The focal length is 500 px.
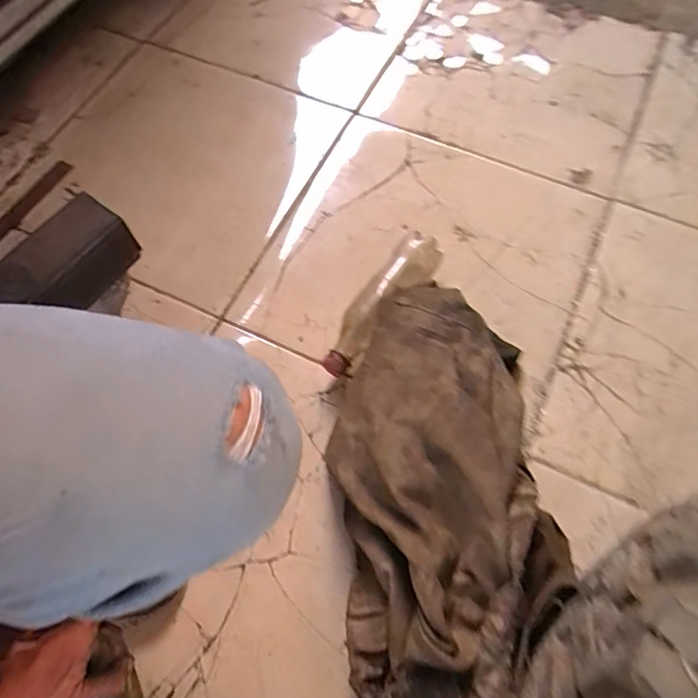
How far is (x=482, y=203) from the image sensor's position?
69.8 centimetres

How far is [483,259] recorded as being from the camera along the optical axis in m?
0.663

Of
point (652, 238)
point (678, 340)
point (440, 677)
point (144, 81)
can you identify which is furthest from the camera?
point (144, 81)

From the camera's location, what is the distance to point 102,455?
20.3 centimetres

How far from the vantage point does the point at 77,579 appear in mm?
212

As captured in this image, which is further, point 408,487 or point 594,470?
point 594,470

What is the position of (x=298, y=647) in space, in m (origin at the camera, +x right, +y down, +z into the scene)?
(-0.049, 0.292, 0.491)

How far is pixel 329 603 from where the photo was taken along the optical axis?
1.656 ft

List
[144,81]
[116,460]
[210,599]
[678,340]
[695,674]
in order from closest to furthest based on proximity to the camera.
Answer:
[116,460]
[695,674]
[210,599]
[678,340]
[144,81]

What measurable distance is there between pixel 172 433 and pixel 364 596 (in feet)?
1.083

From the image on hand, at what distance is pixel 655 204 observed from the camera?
0.704m

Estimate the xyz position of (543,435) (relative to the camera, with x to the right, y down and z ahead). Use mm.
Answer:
(223, 99, 572)

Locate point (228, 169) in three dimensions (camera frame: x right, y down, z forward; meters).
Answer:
(-0.184, -0.273, 0.750)

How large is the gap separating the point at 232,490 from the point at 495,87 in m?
0.815

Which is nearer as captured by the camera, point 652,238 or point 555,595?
point 555,595

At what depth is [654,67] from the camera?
858 mm

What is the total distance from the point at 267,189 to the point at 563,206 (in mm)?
427

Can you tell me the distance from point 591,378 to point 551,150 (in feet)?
1.228

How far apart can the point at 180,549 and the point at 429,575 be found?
0.266 m

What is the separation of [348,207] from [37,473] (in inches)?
22.44

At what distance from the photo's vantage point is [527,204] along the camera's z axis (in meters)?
0.697

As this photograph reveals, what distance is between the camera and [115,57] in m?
0.842

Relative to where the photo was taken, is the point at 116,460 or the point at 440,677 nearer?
the point at 116,460
